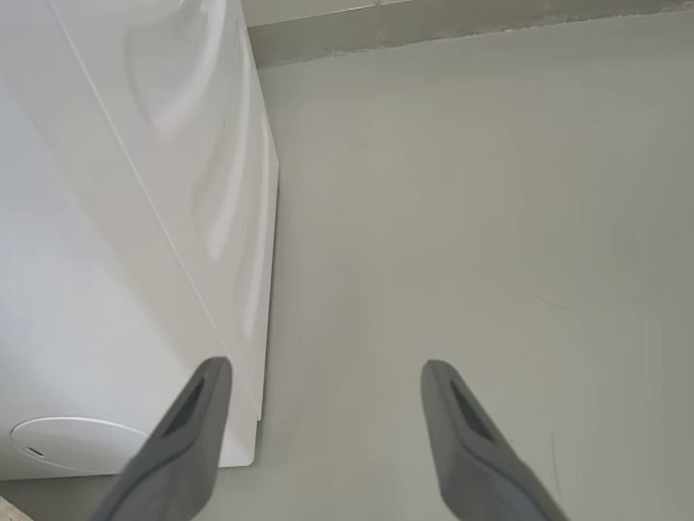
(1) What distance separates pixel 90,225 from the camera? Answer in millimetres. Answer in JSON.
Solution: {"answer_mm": 182}
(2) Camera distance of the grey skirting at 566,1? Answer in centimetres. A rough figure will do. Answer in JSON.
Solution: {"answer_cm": 85}
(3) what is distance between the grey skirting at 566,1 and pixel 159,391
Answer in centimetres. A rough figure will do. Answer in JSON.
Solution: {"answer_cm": 90}
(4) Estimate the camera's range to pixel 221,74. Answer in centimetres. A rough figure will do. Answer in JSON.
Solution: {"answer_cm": 41}
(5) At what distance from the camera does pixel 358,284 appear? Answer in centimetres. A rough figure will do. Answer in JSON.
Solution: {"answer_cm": 52}
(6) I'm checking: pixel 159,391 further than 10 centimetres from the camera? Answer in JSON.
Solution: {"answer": true}
